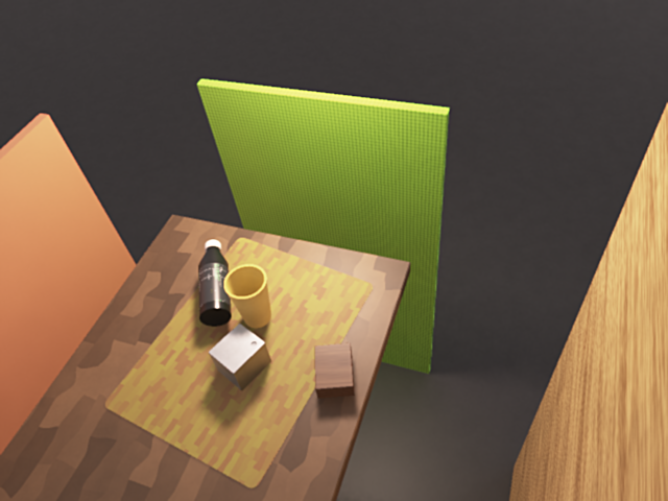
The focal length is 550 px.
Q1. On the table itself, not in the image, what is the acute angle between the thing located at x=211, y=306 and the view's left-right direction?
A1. Roughly 80°

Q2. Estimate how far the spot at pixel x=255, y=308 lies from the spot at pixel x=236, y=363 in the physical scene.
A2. Roughly 0.099 meters

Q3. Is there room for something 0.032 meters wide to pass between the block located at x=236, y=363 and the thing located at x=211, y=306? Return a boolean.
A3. True

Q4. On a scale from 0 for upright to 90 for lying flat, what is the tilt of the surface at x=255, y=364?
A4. Roughly 0°

